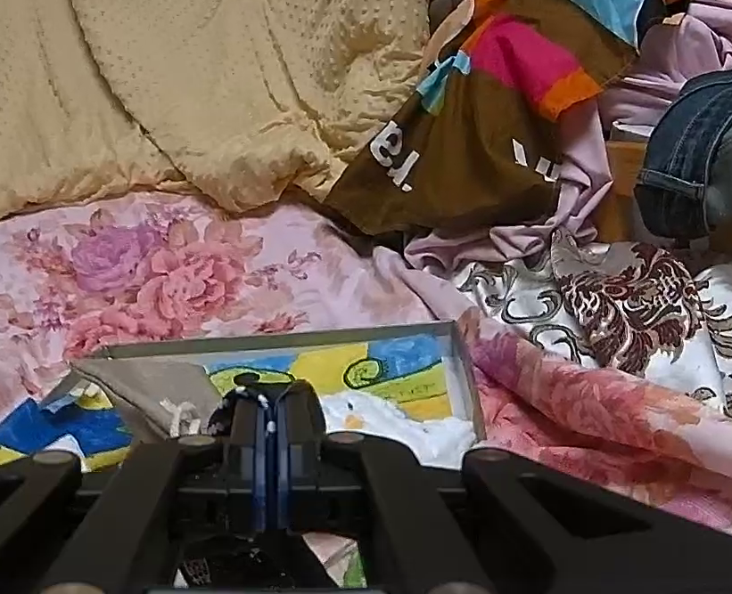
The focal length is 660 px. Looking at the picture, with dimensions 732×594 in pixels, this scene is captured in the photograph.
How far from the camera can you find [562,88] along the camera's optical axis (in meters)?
0.673

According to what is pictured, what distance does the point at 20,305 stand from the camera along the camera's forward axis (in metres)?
0.747

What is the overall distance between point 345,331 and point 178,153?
454 mm

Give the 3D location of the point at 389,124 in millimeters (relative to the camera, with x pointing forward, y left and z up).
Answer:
(848, -33, 225)

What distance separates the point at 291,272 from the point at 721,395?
0.563 m

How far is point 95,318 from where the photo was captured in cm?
75.8

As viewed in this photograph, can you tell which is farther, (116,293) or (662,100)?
(116,293)

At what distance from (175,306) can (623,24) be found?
2.055ft

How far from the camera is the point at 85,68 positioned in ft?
3.321

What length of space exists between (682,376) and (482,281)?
0.325m

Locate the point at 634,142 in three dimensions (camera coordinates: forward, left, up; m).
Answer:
(0.662, -0.295, 0.161)

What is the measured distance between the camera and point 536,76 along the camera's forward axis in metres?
0.688

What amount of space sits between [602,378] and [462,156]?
15.72 inches

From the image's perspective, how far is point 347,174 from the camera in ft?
2.773

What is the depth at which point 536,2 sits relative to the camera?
29.03 inches

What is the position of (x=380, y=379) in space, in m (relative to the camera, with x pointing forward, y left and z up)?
(0.587, -0.013, -0.074)

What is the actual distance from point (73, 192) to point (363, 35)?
1.617 ft

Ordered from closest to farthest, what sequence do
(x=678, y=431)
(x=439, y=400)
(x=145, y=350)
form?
(x=678, y=431) < (x=439, y=400) < (x=145, y=350)

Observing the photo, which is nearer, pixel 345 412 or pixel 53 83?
pixel 345 412

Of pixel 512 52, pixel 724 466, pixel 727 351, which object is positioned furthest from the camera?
pixel 512 52

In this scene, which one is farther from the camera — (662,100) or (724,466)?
(662,100)

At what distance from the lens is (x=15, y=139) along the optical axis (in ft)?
2.996

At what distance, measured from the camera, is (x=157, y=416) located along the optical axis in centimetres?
38.4
